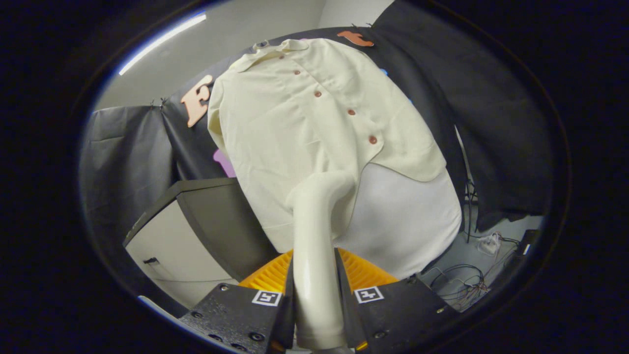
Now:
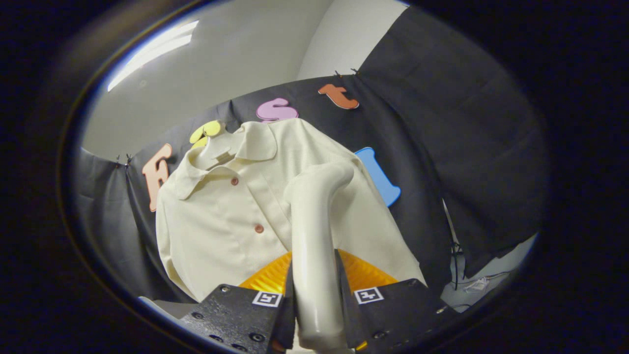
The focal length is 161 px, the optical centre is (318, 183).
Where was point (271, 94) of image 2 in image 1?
[297, 36]
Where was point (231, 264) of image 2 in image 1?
[271, 97]
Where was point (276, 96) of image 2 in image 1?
[301, 37]
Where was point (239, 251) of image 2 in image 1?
[279, 89]
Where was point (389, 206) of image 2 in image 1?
hidden
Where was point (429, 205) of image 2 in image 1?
[439, 123]
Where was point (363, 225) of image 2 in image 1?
[364, 77]
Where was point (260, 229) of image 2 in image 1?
[296, 77]
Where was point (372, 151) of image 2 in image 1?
[386, 74]
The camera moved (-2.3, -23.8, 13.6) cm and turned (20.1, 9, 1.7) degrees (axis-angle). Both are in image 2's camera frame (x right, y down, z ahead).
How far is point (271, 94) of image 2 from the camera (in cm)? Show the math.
Match in image 1: (297, 36)
Lens distortion: too large to triangulate
Depth ≈ 79.2 cm
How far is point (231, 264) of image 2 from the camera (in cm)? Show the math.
Match in image 1: (271, 97)
Lens distortion: too large to triangulate
Depth ≈ 18.6 cm
